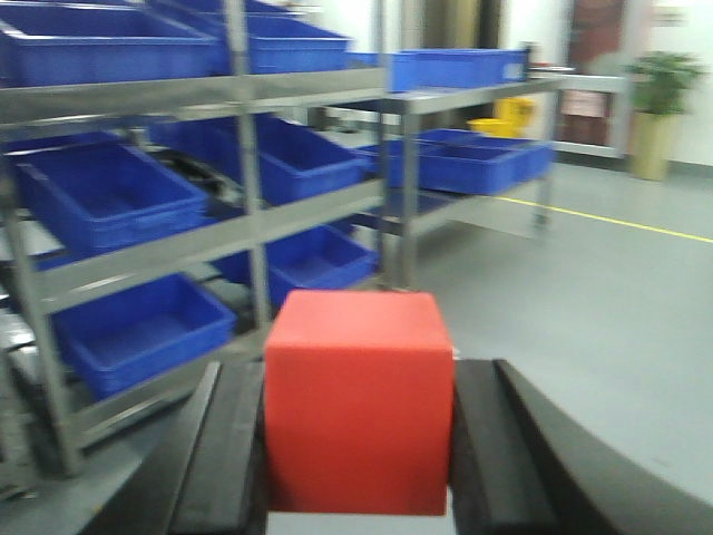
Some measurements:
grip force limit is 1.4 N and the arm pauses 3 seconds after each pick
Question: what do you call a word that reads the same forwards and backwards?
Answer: a palindrome

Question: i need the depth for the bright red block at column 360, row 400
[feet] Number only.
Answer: 0.3

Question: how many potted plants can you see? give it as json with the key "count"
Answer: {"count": 1}

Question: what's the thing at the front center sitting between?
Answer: the red block is between the two dark gripper fingers.

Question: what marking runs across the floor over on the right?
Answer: a thin yellow line

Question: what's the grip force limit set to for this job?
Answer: 1.4 N

